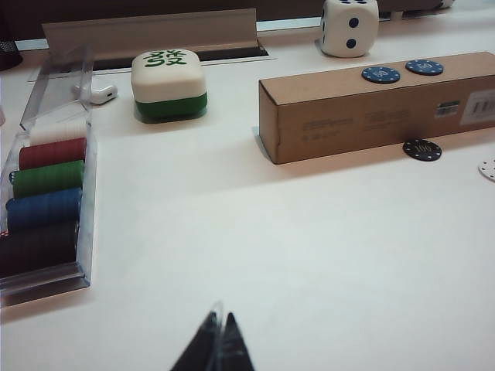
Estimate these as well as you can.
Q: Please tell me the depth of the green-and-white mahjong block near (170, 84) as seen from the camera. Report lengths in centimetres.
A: 40.8 cm.
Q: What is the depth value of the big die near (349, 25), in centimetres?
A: 56.2 cm.
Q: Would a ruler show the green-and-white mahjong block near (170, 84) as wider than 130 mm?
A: No.
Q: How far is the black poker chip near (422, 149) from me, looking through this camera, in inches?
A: 14.9 in.
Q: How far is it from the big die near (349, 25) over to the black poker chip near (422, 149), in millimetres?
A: 285 mm.
